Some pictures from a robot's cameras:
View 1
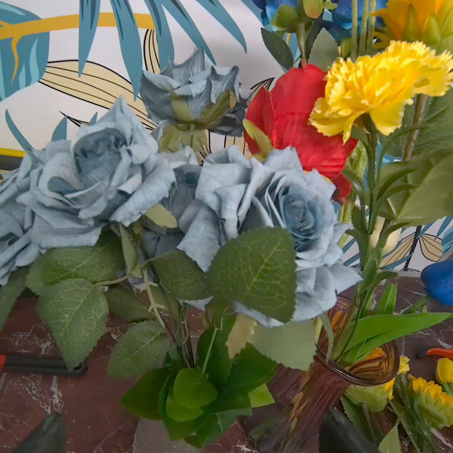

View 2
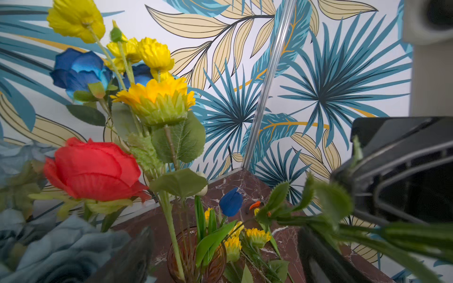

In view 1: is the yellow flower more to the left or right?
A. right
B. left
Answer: A.
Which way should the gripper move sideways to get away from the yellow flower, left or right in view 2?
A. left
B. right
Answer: B.
